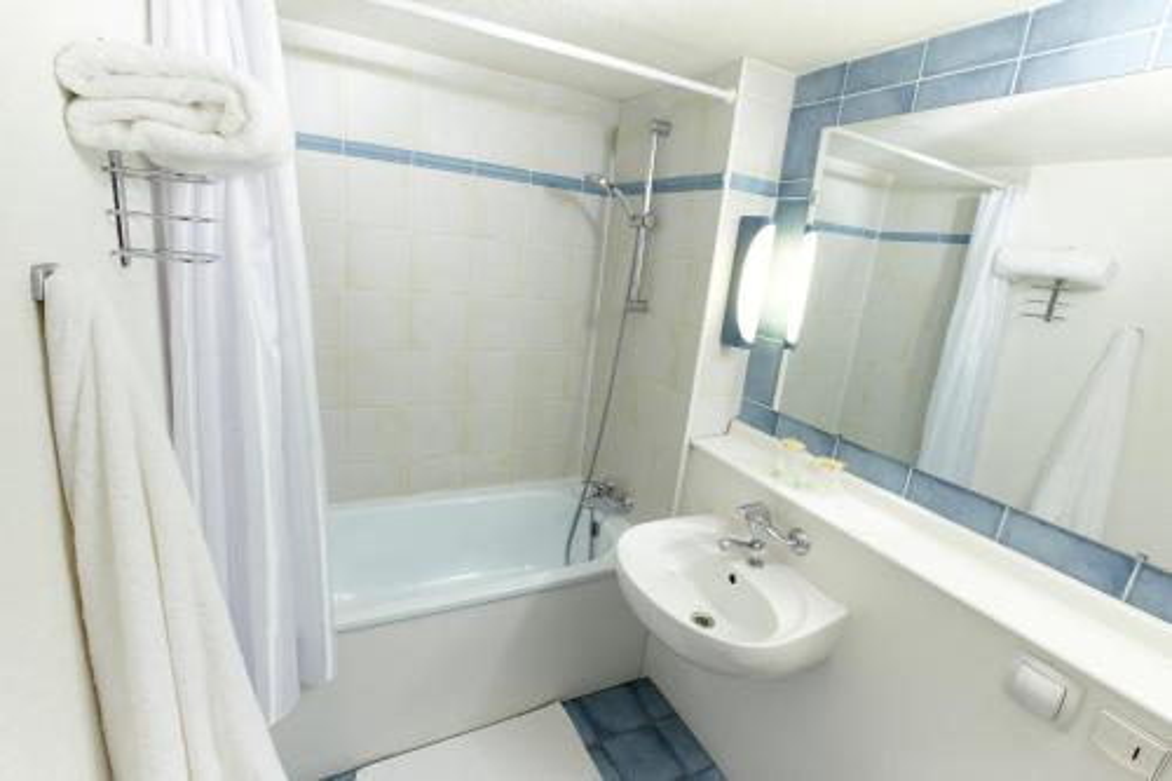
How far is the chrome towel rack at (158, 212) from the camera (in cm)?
78.3
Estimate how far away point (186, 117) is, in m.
0.658
